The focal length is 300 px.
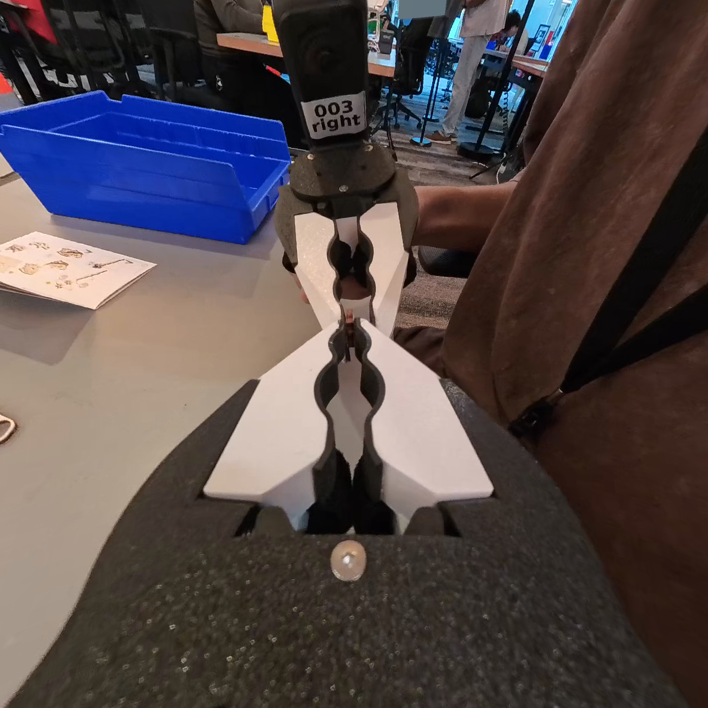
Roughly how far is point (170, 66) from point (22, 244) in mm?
1984

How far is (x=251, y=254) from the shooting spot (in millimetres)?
392

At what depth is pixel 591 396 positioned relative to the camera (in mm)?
173

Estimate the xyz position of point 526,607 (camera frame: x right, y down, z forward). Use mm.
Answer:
(26, 38, 45)

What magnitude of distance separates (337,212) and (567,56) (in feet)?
0.669

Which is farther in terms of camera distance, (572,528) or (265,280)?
(265,280)

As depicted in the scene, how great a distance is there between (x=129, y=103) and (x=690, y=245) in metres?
0.679

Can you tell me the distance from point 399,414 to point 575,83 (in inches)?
9.50

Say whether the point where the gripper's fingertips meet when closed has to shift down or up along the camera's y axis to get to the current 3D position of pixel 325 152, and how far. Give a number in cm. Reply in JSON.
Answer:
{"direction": "up", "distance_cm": 12.7}

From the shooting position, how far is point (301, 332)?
1.018 ft

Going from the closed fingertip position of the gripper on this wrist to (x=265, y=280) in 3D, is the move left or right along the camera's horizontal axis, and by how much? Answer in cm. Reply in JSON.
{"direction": "left", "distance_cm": 10.7}

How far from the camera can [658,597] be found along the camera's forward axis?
0.127m

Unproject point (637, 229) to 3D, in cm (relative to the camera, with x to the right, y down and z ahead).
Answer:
(14.6, -6.4, 15.3)

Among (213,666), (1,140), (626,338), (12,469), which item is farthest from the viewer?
(1,140)

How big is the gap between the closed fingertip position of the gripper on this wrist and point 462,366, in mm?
170

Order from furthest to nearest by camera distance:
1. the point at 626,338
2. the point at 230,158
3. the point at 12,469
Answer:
the point at 230,158
the point at 12,469
the point at 626,338

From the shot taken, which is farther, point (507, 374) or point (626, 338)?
point (507, 374)

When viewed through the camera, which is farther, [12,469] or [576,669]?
[12,469]

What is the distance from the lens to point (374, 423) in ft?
0.263

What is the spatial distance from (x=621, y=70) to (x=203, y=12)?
2.255 meters

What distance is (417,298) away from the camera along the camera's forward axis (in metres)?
1.460

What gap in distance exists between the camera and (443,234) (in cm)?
28.7

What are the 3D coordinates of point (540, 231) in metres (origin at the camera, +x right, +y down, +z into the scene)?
(0.126, -0.083, 0.201)

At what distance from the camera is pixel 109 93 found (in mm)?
2380

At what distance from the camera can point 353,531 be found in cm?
19.5

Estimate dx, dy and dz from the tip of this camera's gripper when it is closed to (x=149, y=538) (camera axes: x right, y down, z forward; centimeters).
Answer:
(-3.8, 4.9, -9.7)

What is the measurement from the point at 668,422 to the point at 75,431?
13.99 inches
